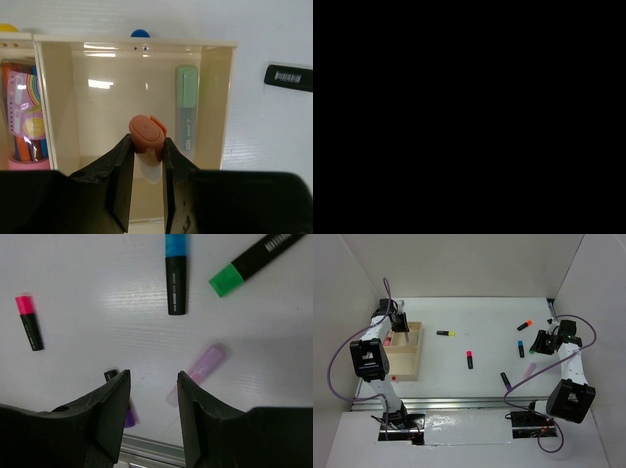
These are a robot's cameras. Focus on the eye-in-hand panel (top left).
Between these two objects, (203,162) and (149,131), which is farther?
(203,162)

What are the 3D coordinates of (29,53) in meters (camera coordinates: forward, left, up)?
(0.187, 0.124, 0.064)

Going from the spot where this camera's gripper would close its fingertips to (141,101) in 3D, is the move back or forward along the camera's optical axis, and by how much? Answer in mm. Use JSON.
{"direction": "forward", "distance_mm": 73}

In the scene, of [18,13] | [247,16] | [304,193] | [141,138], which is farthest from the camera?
[247,16]

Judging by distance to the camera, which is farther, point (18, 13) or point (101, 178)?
point (18, 13)

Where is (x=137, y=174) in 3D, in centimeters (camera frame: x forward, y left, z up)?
(24.6, 2.4, -7.2)

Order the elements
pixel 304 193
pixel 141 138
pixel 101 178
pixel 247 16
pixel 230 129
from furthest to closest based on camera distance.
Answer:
pixel 230 129 → pixel 247 16 → pixel 141 138 → pixel 101 178 → pixel 304 193

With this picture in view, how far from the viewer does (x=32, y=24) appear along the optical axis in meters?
0.189

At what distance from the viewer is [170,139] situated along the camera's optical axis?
5.34 inches

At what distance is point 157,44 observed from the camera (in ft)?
0.490

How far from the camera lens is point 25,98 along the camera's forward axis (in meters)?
0.164

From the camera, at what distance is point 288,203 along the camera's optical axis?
3.0 centimetres

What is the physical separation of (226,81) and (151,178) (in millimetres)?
102

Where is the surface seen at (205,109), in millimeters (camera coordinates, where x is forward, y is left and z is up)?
(211, -54, 10)

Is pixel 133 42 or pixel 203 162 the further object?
pixel 203 162

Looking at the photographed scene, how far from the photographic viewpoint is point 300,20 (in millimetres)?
223

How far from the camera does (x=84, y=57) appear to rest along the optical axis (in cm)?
20.1

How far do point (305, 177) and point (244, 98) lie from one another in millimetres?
172

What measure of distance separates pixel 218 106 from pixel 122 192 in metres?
0.124

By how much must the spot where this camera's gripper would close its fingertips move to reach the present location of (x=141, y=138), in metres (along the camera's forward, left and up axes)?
(-0.019, 0.004, 0.003)

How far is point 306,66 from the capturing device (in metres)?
0.241

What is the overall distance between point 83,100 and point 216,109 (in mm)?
142

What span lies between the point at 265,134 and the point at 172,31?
183mm

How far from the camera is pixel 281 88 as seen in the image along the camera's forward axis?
245 millimetres

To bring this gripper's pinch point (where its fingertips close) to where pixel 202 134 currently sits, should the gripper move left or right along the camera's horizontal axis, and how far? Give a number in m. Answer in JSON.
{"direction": "right", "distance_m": 0.059}

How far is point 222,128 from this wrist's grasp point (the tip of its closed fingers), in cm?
7.1

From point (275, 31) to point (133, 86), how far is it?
178 mm
